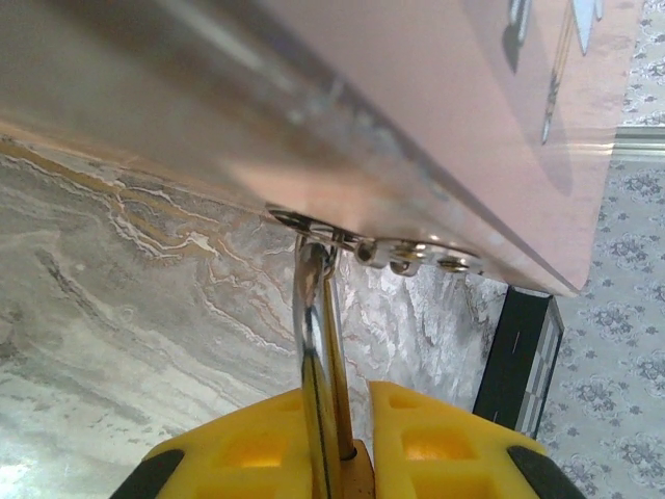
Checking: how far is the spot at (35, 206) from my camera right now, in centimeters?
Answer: Close to 8.3 centimeters.
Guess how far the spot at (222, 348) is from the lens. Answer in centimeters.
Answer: Looks like 13.0 centimeters.
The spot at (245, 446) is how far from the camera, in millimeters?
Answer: 70 millimeters or so.
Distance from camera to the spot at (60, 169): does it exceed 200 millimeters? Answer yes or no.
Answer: no
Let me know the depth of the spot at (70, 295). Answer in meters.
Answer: Its depth is about 0.091 meters.
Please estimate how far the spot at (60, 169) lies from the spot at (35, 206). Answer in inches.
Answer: Approximately 0.4 inches.
